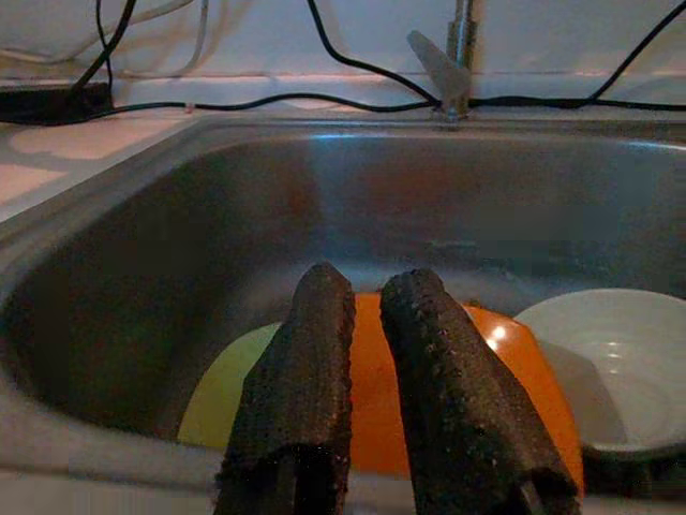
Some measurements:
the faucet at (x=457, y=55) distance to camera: 420 millimetres
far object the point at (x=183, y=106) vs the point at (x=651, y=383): The point at (x=183, y=106)
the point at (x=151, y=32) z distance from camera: 492 millimetres
